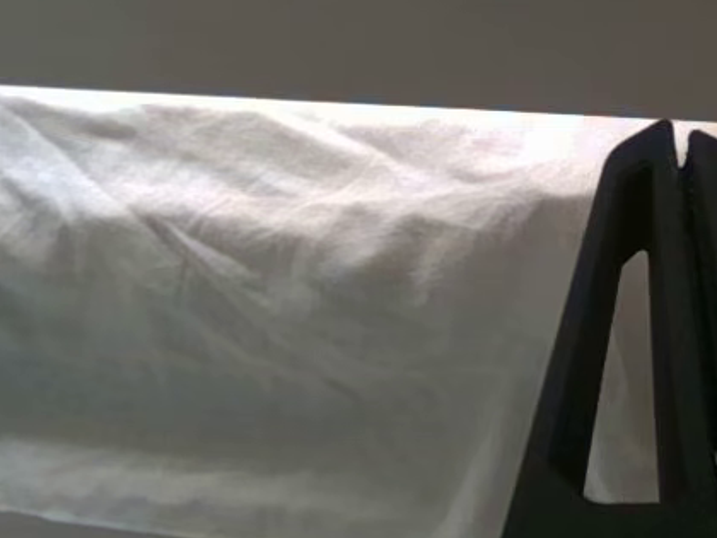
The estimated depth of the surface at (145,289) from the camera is 88.4cm.
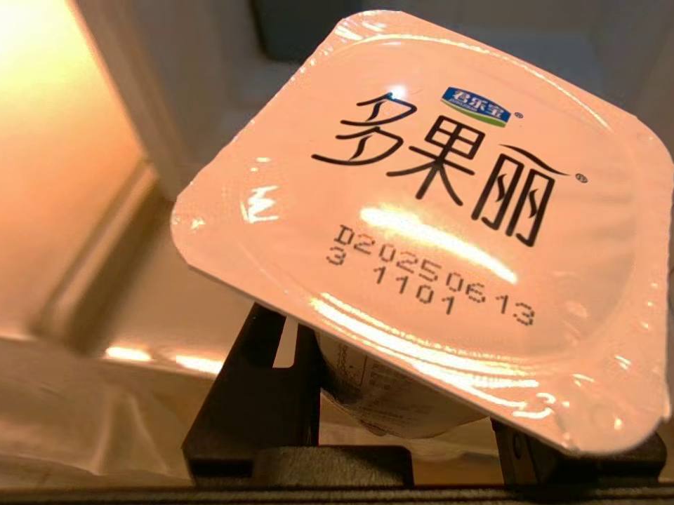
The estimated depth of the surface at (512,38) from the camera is 40.8cm.
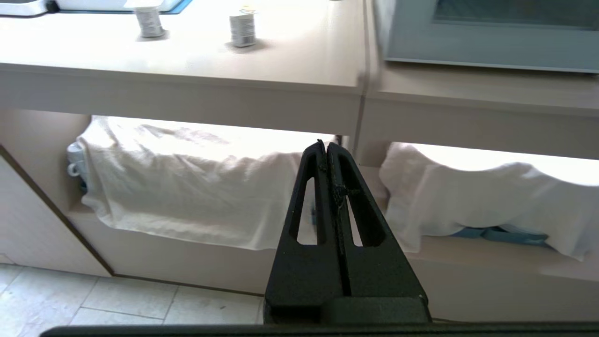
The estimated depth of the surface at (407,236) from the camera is 83.5cm.
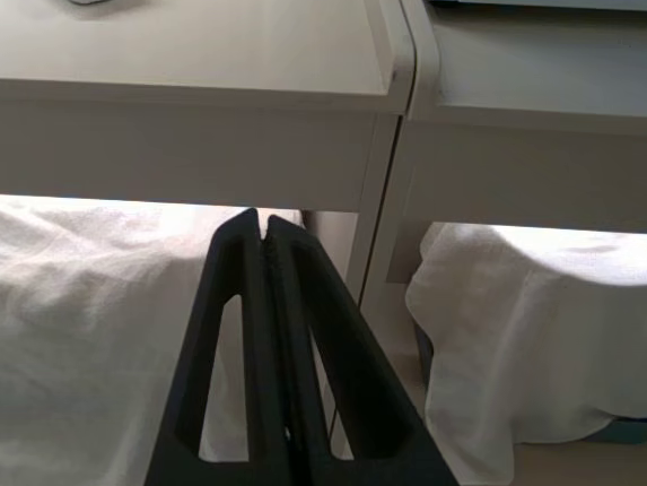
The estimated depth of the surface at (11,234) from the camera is 79.5cm.
